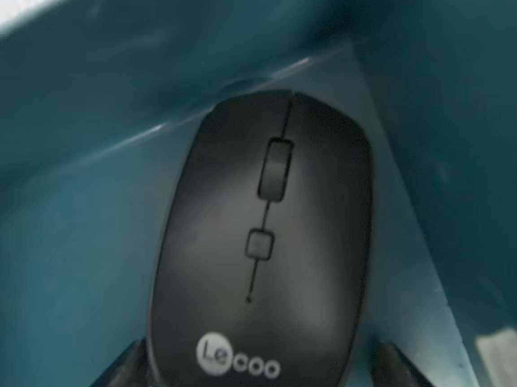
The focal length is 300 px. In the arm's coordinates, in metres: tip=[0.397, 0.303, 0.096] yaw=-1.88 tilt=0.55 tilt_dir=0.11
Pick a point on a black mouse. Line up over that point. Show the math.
Black mouse: at (258, 296)
Where the gripper would land: (269, 358)
Error right in the picture ≈ 0.000 m
Error up in the picture ≈ 0.023 m
Picture right, in the arm's axes = (cos(yaw), sin(yaw)) = (cos(-1.88), sin(-1.88)) = (-0.304, -0.953)
Picture up, in the arm's axes = (-sin(yaw), cos(yaw)) = (0.953, -0.304)
Move = error right * picture right + error up * picture up = 0.000 * (-0.304, -0.953) + 0.023 * (0.953, -0.304) = (0.022, -0.007) m
Goal = tip + move = (0.397, 0.303) + (0.022, -0.007) = (0.419, 0.296) m
Distance to move = sqrt(0.022^2 + (-0.007)^2) = 0.023 m
Lined up to begin with (within 0.02 m)? 0.023 >= 0.02, so no
